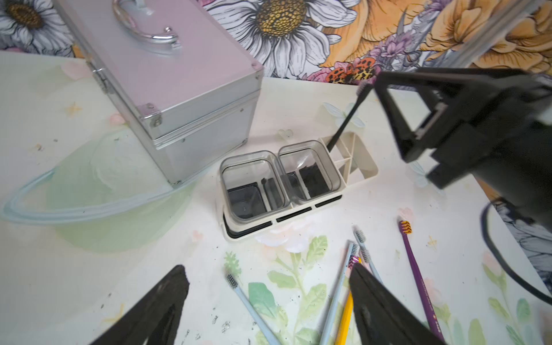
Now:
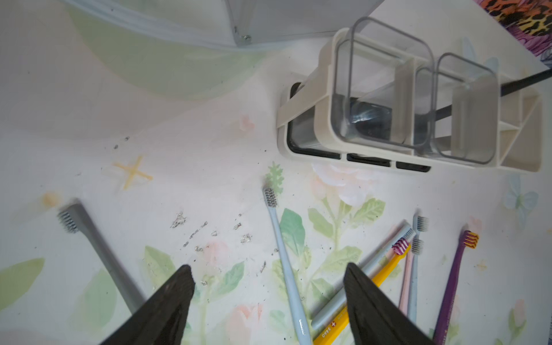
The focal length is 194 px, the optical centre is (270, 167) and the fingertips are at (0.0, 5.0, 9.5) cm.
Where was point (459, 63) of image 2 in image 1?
[294, 146]
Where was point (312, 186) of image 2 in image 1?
[263, 253]
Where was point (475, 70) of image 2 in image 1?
[307, 143]
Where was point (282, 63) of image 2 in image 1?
[209, 182]
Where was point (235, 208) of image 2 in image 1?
[208, 304]
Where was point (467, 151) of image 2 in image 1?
[332, 184]
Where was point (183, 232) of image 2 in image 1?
out of view
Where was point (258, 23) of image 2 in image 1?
[181, 171]
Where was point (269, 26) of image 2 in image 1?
[189, 169]
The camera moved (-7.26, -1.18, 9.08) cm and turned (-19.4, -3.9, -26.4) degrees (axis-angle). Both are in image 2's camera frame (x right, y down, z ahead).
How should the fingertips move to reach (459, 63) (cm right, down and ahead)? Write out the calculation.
Match in image 1: (294, 146)
Lens distortion: small
Without the rotation = (294, 146) rotated by (19.4, 3.9, 26.4) degrees = (333, 94)
Shift in x = 333 − 459 = -126 px
Pixels from centre = 333 − 270 = 63 px
Depth = (focal length × move right − pixels from centre × move ahead) ÷ shift = (194 × (-7.26) − 63 × 9.08) ÷ (-126) = (-1408.44 − 572.04) ÷ (-126) = -1980.48 ÷ (-126) = 15.7 cm
Right of the camera ≈ 15.4 cm
Down from the camera ≈ -7.9 cm
From the fingertips = (right, down, depth) − fingertips = (15.4, -7.9, 15.7) − (0.0, 5.0, 9.5) = (15.4, -12.9, 6.2) cm
Would closing now pinch that exact spot? no
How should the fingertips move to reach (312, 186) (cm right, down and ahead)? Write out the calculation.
Match in image 1: (263, 253)
Lens distortion: small
Without the rotation = (263, 253) rotated by (19.4, 3.9, 26.4) degrees = (256, 176)
Shift in x = 256 − 312 = -56 px
Pixels from centre = 256 − 270 = -14 px
Depth = (focal length × move right − pixels from centre × move ahead) ÷ shift = (194 × (-7.26) − (-14) × 9.08) ÷ (-56) = (-1408.44 − (-127.12)) ÷ (-56) = -1281.32 ÷ (-56) = 22.9 cm
Right of the camera = (x − centre x) × depth ÷ focal length = (312 − 270) × 22.9 ÷ 194 = 5.0 cm
Down from the camera = (y − centre y) × depth ÷ focal length = (186 − 167) × 22.9 ÷ 194 = 2.2 cm
From the fingertips = (right, down, depth) − fingertips = (5.0, 2.2, 22.9) − (0.0, 5.0, 9.5) = (5.0, -2.8, 13.4) cm
Would closing now pinch that exact spot? no
